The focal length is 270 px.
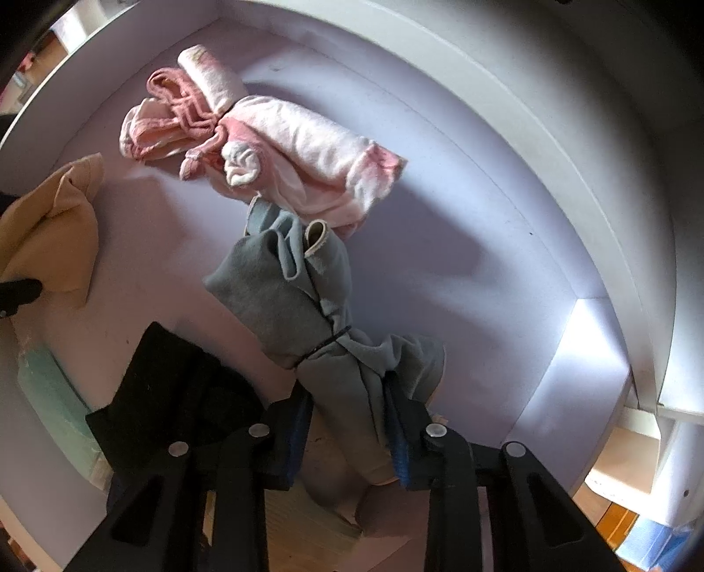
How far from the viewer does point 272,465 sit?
70 millimetres

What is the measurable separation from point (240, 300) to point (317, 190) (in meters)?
0.068

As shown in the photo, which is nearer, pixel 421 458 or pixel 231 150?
pixel 421 458

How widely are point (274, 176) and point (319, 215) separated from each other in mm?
30

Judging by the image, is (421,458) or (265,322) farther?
(265,322)

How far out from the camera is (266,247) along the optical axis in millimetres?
105

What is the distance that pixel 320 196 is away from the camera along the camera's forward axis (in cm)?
12.9

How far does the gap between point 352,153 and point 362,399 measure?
11.4cm

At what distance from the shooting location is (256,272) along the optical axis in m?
0.104

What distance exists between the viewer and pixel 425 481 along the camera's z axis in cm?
6.5

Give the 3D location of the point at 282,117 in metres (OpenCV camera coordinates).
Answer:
(-0.034, -0.101, 0.117)

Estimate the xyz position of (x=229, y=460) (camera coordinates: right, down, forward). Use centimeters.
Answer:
(-3.4, 4.5, 6.5)

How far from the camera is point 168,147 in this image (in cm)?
13.0

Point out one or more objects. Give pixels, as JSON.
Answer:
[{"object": "black cloth", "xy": [176, 387]}]

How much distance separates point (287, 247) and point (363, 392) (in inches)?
2.69

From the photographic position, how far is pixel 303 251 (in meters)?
0.106

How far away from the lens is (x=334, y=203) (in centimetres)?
12.8
